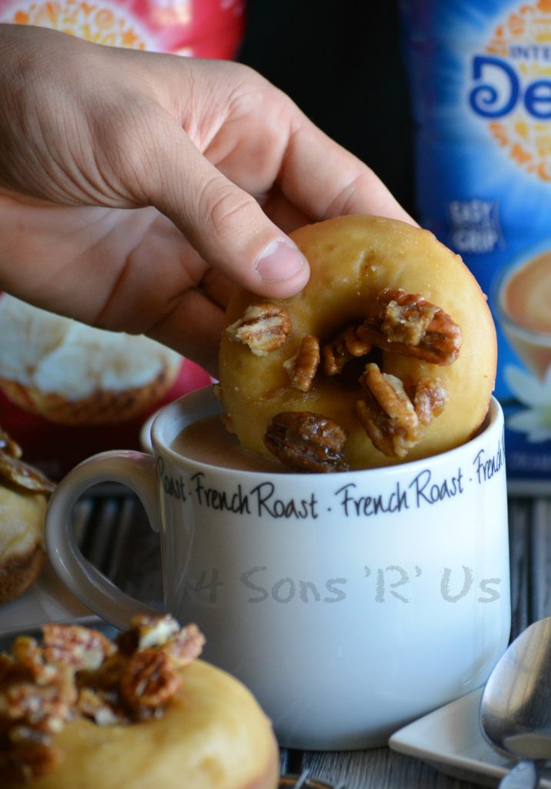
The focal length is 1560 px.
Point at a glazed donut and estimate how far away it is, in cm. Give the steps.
Pixel: (359, 351)
Edges: (227, 415), (482, 294)
Apparent span = sqrt((482 - 227)^2 + (415 - 294)^2) = 282 px
Physical span ≈ 7.3 cm
Distance from the camera = focal length * physical span / apparent span = 1560 * 7.3 / 282 = 40.4 cm
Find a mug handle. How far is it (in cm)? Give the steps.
Pixel: (65, 533)
Edges: (90, 607), (108, 451)
Apparent span = sqrt((108 - 90)^2 + (607 - 451)^2) = 157 px
Physical span ≈ 4.3 cm
Distance from the camera = focal length * physical span / apparent span = 1560 * 4.3 / 157 = 42.7 cm
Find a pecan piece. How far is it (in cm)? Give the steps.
Pixel: (412, 328)
Edges: (369, 316), (460, 346)
Apparent span = sqrt((460 - 369)^2 + (346 - 316)^2) = 96 px
Physical span ≈ 2.4 cm
Distance from the camera = focal length * physical span / apparent span = 1560 * 2.4 / 96 = 39.0 cm
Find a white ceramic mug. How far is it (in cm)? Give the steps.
Pixel: (321, 575)
Edges: (50, 512), (507, 619)
Apparent span = sqrt((507 - 50)^2 + (619 - 512)^2) = 469 px
Physical span ≈ 11.9 cm
Distance from the camera = focal length * physical span / apparent span = 1560 * 11.9 / 469 = 39.6 cm
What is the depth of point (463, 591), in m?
0.399
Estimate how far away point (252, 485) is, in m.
0.385
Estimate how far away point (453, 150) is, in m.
0.576
